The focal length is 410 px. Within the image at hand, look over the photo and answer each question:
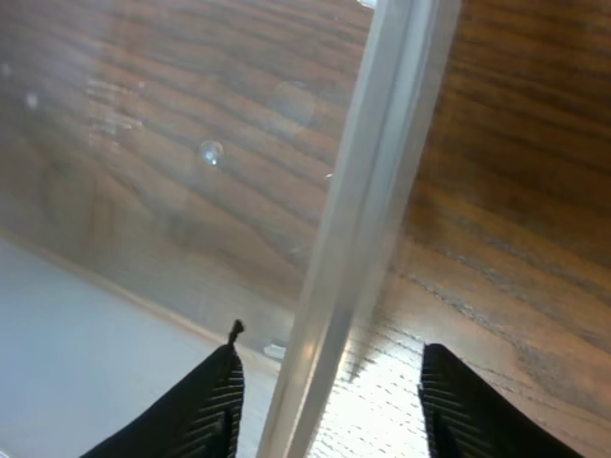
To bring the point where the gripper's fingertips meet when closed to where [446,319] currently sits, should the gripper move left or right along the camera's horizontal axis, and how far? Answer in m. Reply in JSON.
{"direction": "right", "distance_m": 0.046}

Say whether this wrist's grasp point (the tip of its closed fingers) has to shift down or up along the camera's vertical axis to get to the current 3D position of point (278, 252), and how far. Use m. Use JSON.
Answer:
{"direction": "up", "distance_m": 0.024}

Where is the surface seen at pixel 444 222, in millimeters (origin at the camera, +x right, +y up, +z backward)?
(50, 3, -146)

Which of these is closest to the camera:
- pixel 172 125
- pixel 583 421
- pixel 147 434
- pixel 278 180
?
pixel 147 434

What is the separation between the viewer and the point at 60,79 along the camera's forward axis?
0.222m

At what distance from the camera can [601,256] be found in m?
0.126

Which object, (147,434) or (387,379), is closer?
(147,434)

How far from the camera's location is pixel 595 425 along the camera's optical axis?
5.13 inches

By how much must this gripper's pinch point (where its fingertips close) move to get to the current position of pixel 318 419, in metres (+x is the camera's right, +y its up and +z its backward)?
(0.000, -0.046, -0.079)

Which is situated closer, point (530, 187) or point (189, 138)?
point (530, 187)

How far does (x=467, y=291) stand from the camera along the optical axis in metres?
0.144

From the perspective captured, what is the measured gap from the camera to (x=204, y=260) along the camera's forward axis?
0.192 m

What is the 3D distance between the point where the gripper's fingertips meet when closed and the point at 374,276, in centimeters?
6.8

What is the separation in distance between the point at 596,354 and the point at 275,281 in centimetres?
11.9

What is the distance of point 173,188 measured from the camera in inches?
7.73

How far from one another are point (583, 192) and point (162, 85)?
0.178 meters

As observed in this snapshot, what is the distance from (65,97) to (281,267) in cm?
15.1

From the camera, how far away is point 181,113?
191mm

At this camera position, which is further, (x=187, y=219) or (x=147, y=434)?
(x=187, y=219)

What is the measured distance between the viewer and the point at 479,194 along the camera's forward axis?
0.140 metres

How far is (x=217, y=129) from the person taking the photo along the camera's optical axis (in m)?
0.184

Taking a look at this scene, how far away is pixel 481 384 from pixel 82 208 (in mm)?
214

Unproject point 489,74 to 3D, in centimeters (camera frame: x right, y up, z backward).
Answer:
(6.2, 5.2, -13.6)

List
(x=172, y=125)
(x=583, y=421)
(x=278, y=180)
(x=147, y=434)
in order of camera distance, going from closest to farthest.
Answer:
(x=147, y=434) → (x=583, y=421) → (x=278, y=180) → (x=172, y=125)

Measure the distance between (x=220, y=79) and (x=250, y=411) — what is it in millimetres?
147

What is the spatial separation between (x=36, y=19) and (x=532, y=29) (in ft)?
0.796

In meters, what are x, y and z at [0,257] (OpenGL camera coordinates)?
(-0.180, -0.017, -0.254)
